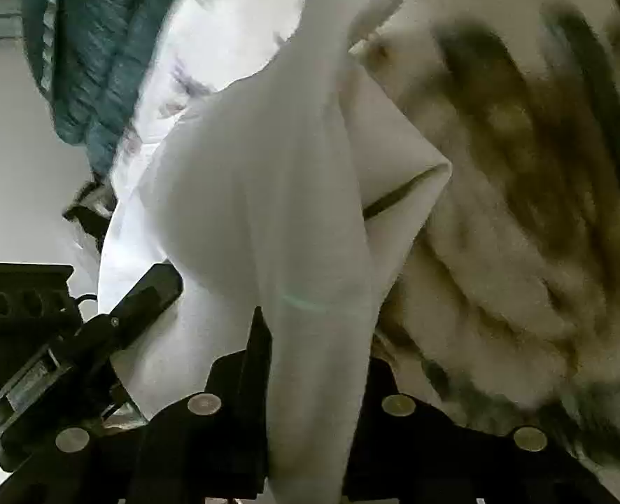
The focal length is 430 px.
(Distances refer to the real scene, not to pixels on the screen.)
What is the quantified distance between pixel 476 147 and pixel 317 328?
150 mm

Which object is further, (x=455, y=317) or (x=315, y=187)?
(x=455, y=317)

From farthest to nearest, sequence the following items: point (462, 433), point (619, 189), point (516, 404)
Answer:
point (516, 404)
point (619, 189)
point (462, 433)

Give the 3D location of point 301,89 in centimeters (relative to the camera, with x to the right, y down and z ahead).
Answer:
(-0.2, -3.1, 7.9)

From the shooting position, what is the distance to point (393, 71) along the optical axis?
216 millimetres

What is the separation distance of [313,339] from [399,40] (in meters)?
0.188

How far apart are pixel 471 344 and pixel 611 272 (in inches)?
3.27

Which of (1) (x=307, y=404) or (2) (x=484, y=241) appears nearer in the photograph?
(1) (x=307, y=404)

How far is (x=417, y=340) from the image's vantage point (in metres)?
0.236

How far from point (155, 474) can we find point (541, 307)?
176 millimetres

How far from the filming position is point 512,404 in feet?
0.640

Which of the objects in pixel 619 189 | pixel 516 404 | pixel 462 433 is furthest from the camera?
pixel 516 404

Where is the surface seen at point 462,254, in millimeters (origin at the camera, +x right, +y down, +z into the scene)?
(76, 2, 206)

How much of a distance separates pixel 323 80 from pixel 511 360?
0.572ft

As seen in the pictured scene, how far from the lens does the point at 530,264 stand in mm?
178

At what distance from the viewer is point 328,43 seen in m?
0.075

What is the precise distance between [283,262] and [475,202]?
0.145 metres

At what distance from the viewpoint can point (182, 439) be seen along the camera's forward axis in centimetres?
6.5

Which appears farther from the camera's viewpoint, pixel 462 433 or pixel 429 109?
pixel 429 109

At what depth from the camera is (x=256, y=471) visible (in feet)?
0.216

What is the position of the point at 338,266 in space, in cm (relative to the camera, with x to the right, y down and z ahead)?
(0.5, 0.3, 7.6)

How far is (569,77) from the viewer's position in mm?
143

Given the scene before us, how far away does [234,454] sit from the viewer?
6.9 cm
